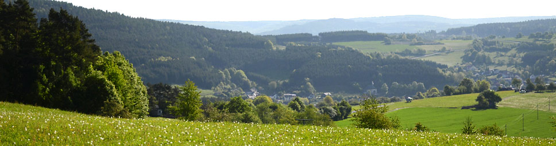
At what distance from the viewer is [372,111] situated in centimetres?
5097

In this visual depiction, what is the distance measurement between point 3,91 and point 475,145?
48959 millimetres

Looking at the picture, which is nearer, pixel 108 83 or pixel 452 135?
pixel 452 135

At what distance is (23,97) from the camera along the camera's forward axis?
50.5 metres

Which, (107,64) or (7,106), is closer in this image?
(7,106)

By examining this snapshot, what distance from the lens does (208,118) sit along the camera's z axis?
6788 centimetres

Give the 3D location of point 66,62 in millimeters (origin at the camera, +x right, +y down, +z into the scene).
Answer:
(-26658, -1375, 54969)

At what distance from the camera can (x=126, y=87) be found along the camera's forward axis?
5944cm

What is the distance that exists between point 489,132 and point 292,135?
136ft

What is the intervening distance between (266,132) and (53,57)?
39440 mm

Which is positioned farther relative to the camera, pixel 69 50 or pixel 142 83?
pixel 142 83

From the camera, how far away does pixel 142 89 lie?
239ft

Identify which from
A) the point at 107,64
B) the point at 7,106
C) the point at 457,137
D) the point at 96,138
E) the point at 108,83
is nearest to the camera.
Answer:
the point at 96,138

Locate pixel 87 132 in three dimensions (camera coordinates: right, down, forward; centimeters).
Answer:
(-956, 299, 2184)

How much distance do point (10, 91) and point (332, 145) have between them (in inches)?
1717

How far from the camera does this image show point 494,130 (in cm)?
6156

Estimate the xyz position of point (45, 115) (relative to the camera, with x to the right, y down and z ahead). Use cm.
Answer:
(-1457, 267, 2738)

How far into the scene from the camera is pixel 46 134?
20.5 metres

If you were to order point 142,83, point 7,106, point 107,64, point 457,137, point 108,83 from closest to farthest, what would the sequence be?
1. point 457,137
2. point 7,106
3. point 108,83
4. point 107,64
5. point 142,83

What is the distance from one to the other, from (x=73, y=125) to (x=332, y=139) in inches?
555

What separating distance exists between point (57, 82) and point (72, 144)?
118ft

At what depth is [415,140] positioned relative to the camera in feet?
84.7

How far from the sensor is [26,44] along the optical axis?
54844mm
